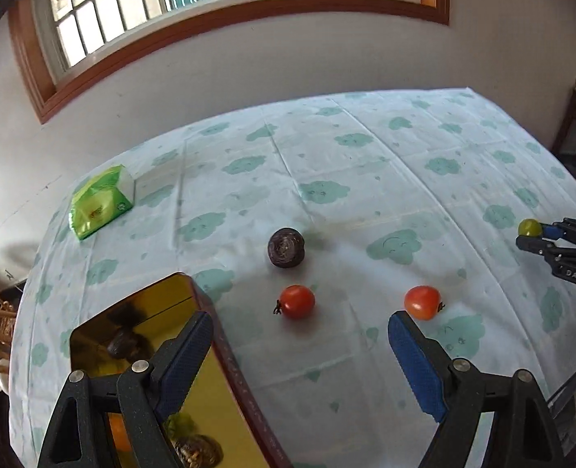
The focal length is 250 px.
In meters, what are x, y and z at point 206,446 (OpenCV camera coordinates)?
(-0.071, 0.174, 0.145)

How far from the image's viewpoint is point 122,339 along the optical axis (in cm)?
20.0

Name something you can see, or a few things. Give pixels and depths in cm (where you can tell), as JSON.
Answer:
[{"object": "green tissue pack", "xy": [101, 202], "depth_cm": 33.9}, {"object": "red tomato", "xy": [422, 302], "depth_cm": 19.0}, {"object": "tin", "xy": [205, 401], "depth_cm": 18.2}, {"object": "small yellow-green ball", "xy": [529, 226]}]

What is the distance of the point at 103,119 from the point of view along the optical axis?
63.0cm

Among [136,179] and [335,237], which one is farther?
[136,179]

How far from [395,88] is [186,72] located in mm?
724

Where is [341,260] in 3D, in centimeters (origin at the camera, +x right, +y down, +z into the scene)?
(5.6, 2.7, 25.7)

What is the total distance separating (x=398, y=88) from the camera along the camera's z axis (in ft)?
2.50

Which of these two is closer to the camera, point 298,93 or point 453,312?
point 453,312

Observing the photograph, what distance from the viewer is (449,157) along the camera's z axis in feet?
1.15

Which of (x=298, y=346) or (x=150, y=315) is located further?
(x=150, y=315)

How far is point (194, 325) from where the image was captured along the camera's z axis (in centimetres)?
9.5

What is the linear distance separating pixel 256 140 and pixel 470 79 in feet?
3.35

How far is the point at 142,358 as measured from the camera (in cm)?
21.1

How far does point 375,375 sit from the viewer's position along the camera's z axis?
17.9 centimetres

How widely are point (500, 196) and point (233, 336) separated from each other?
417mm

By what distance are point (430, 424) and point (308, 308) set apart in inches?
6.13

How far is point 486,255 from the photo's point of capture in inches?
9.00
